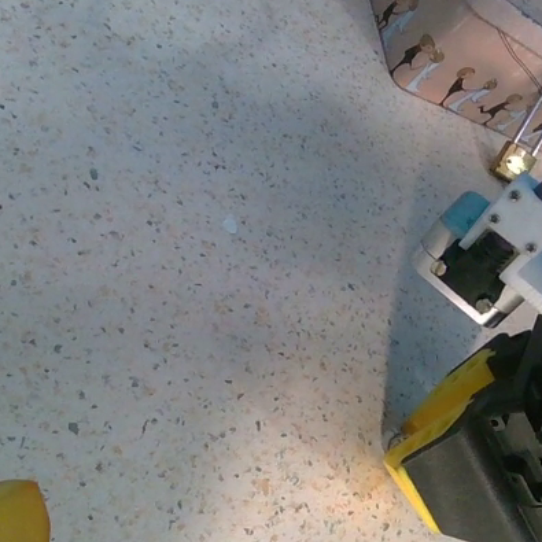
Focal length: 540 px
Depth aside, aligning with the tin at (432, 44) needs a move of 8 cm right and 7 cm up.
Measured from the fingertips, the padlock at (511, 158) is 39 cm away.
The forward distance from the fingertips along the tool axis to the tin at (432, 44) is 34 cm.
